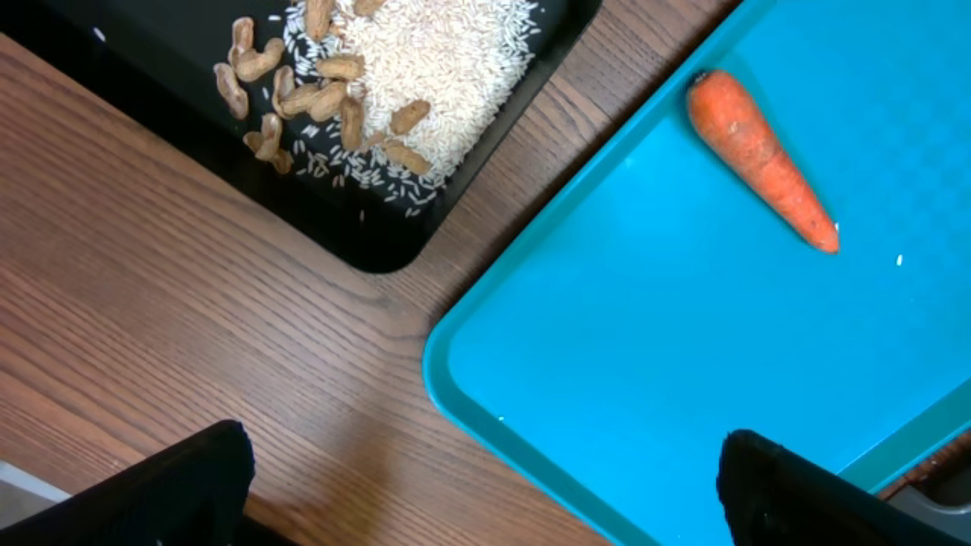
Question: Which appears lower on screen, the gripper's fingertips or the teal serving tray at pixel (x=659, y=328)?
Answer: The gripper's fingertips.

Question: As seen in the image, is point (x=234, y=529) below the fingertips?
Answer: Yes.

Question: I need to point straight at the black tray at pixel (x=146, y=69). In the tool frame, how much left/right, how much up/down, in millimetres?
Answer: 178 millimetres left, 56 millimetres up.

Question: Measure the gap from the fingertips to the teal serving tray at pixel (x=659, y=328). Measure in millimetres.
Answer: 236 millimetres.

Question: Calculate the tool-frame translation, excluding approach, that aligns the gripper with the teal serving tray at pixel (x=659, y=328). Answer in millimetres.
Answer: 107 millimetres right, 92 millimetres down.

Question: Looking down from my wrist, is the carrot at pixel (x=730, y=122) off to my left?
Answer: No.

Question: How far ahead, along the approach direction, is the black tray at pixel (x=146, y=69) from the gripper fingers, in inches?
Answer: 8.1 inches.

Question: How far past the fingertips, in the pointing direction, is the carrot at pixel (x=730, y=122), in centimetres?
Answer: 17.9 centimetres.

